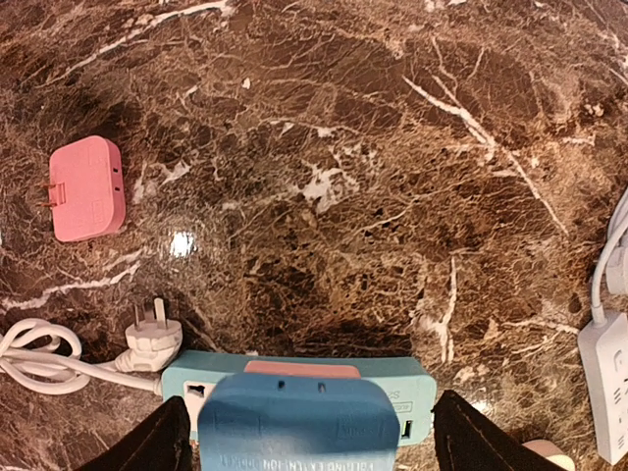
### Give the depth of the teal power strip at [417, 385] relative to the camera. Answer in m.
0.170

### What is the distance between the camera and point [547, 433], in m?
0.202

### what's the gap in depth from point [147, 445] to point [275, 430]
Answer in m.
0.030

